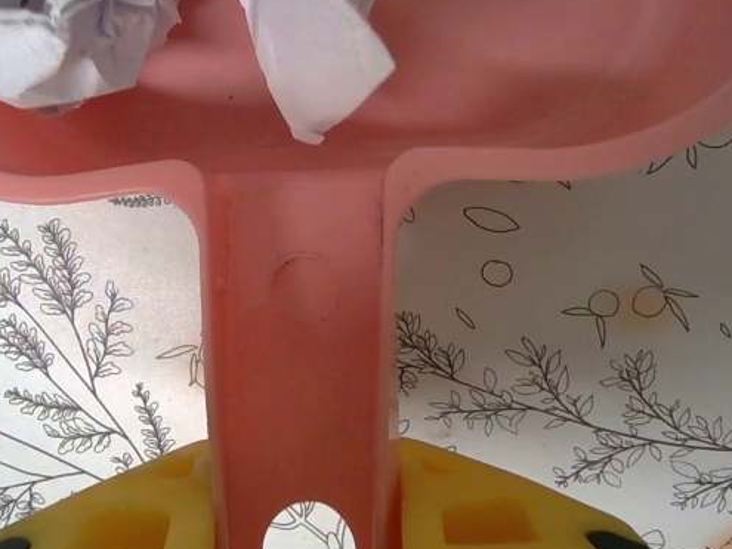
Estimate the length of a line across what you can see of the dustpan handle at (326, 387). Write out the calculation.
Real span: about 2.4 cm
Opposite edges: (206, 389), (395, 387)
Apparent span = sqrt((395 - 206)^2 + (389 - 387)^2) = 189 px
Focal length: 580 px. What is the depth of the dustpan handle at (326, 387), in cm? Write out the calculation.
Depth = focal length * real span / apparent span = 580 * 2.4 / 189 = 7.4 cm
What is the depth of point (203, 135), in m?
0.113
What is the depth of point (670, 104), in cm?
8.0
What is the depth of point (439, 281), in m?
0.119
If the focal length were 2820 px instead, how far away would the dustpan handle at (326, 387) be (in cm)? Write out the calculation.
Depth = focal length * real span / apparent span = 2820 * 2.4 / 189 = 35.8 cm
